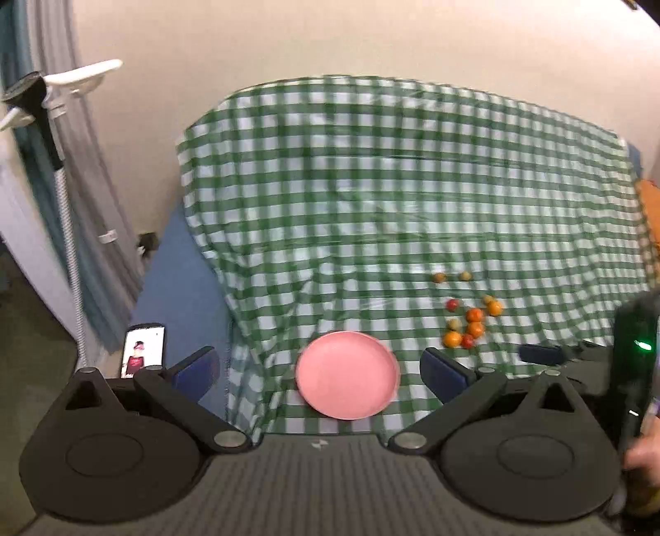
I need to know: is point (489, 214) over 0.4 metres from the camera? yep
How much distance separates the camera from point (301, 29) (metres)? around 0.635 metres
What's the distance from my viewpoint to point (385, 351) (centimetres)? around 60.4 centimetres
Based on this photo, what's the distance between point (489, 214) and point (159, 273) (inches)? around 34.4 inches
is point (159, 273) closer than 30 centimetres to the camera nope
